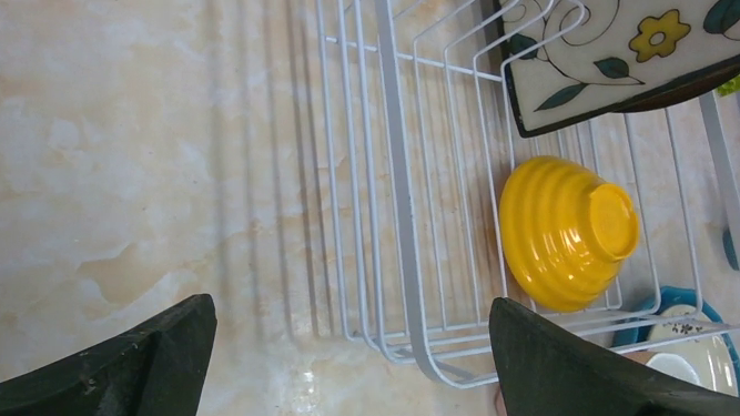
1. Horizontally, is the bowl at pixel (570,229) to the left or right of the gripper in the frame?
right
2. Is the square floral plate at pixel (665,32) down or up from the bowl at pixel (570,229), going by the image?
up
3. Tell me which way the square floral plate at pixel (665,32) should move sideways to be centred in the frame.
left
